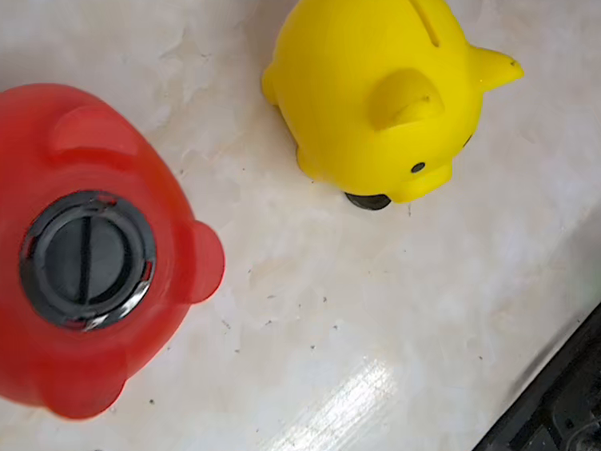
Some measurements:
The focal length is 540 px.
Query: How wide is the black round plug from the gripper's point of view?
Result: around 43 mm
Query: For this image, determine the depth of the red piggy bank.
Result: around 174 mm
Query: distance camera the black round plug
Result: around 185 mm
